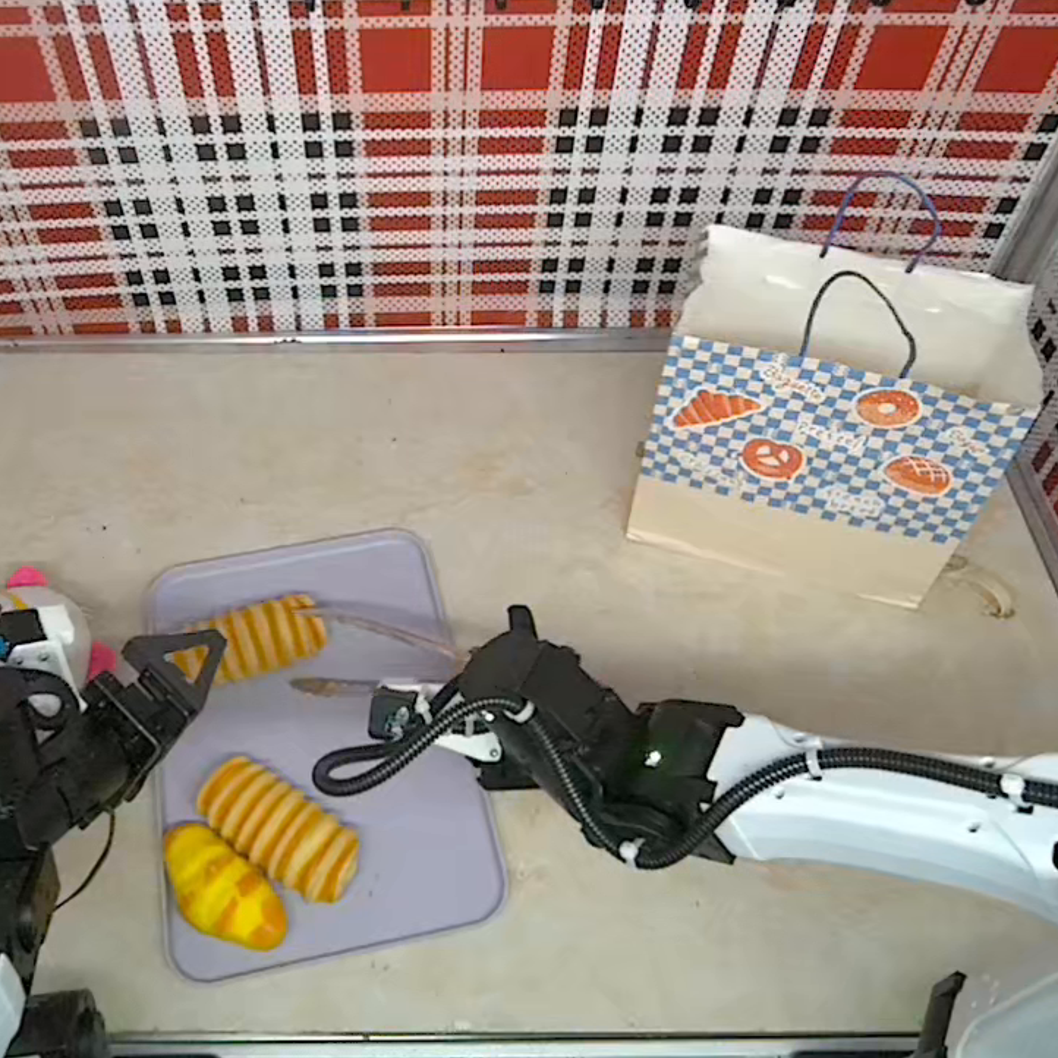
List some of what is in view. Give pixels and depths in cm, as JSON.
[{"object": "blue checkered paper bag", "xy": [835, 409], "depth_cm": 86.5}]
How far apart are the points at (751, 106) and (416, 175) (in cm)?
34.0
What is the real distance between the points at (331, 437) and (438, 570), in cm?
21.5
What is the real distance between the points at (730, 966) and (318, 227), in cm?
81.0
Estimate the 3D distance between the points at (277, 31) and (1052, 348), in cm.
85.9
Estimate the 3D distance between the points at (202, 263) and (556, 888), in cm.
74.9
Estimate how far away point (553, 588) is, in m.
1.026
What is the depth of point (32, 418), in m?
1.187
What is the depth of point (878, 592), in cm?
100.8
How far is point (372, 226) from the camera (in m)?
1.178
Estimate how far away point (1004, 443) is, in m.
0.835
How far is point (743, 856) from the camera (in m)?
0.573
